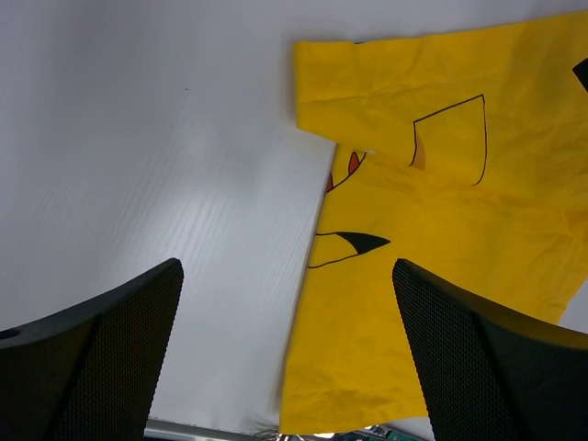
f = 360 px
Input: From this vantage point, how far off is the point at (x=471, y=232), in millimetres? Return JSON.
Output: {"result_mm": 393}
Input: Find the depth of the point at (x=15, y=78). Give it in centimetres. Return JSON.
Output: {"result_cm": 24.0}
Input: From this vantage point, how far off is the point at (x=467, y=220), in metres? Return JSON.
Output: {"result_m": 0.386}
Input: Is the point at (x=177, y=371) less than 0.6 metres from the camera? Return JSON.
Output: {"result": true}
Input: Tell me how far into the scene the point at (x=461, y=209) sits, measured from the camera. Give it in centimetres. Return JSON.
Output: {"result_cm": 37.9}
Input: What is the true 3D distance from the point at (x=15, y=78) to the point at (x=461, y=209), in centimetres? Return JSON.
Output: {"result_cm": 39.8}
